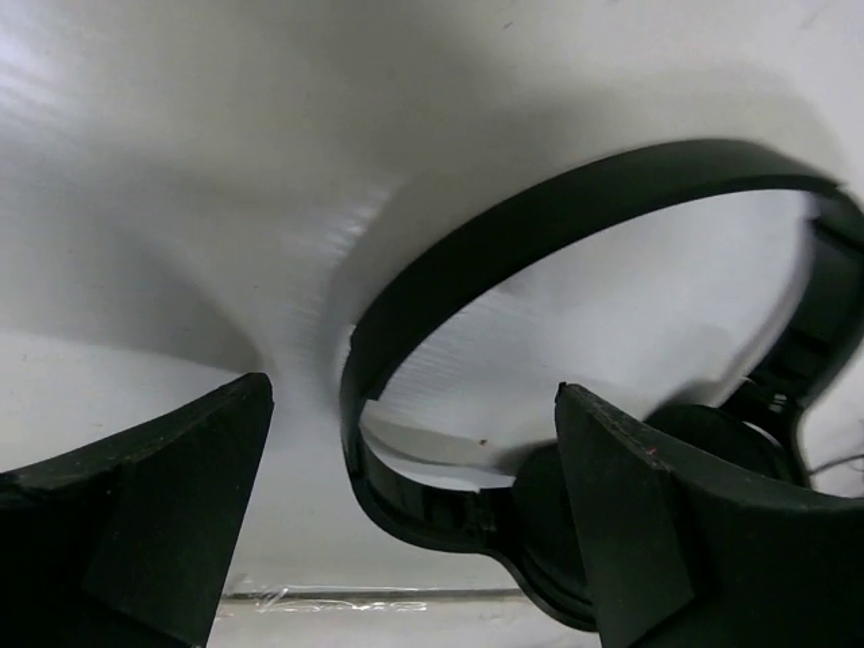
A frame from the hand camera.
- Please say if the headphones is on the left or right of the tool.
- Right
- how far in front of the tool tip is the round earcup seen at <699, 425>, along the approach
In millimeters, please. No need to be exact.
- 22 mm
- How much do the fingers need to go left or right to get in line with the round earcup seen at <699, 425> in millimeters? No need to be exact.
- Right by 112 mm
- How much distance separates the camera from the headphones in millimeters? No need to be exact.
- 197 mm
